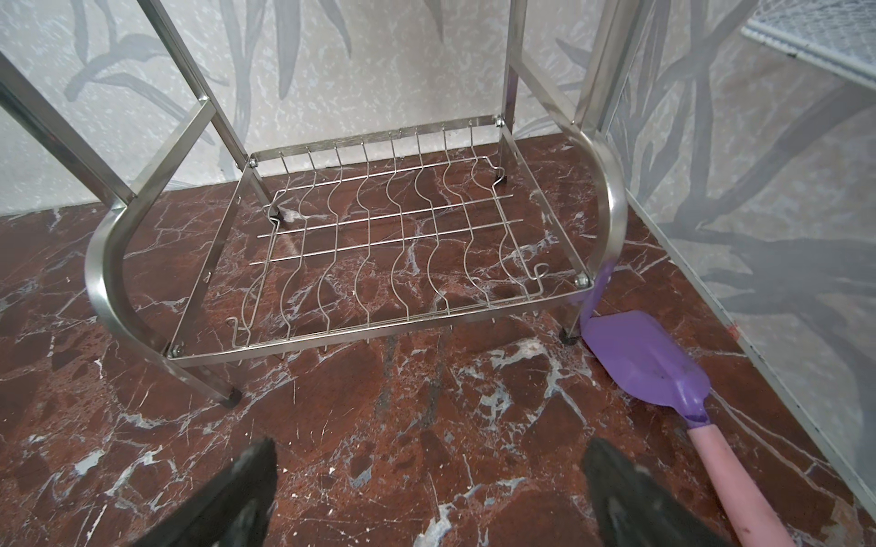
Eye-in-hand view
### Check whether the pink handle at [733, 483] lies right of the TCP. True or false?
True.

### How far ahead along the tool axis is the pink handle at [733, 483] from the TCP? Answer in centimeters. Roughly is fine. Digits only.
5

